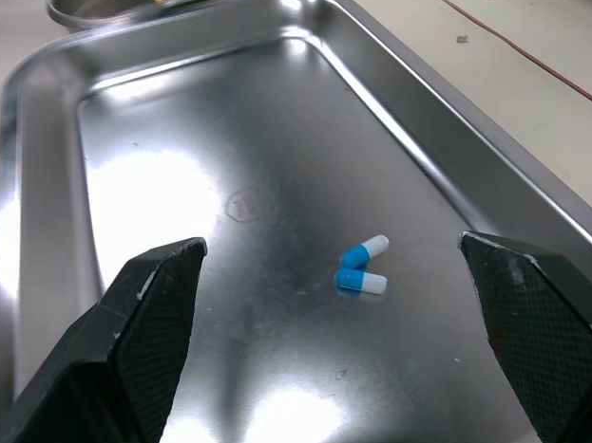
distance camera to the surface at (458,151) = 17.0cm.
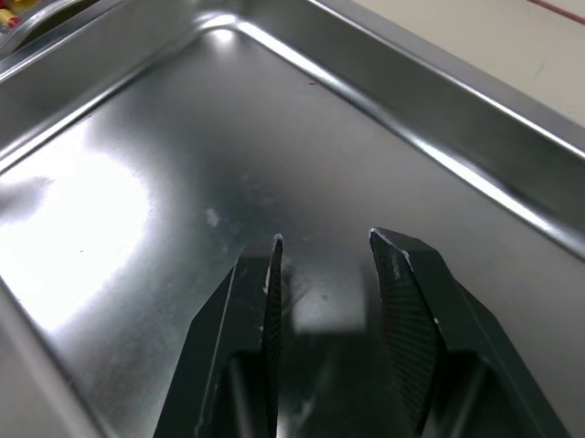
distance camera to the surface at (423,120) = 14.5cm.
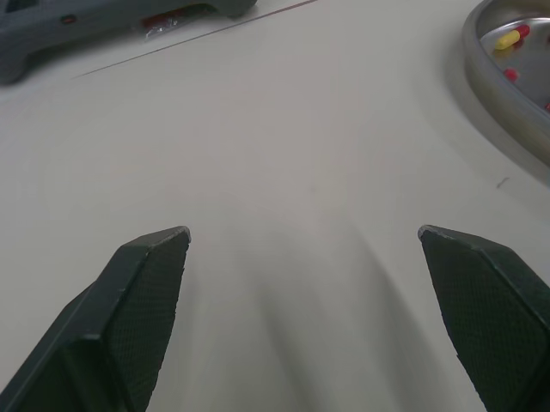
distance camera to the surface at (478,306) = 7.2cm.
